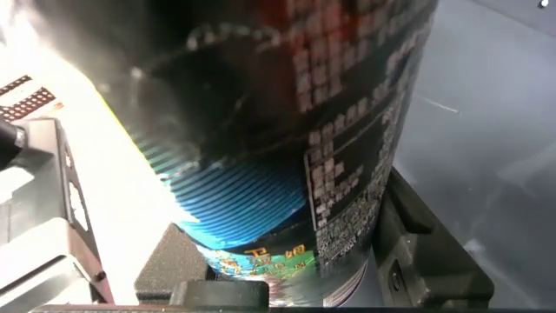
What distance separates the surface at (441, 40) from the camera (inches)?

Approximately 9.1 in

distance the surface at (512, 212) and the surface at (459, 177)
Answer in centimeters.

Approximately 3.2 cm

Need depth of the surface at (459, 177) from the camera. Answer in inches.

Approximately 7.1 in

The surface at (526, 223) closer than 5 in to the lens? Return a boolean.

False

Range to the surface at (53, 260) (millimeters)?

Approximately 299 mm

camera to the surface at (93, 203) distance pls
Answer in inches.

Approximately 15.0 in

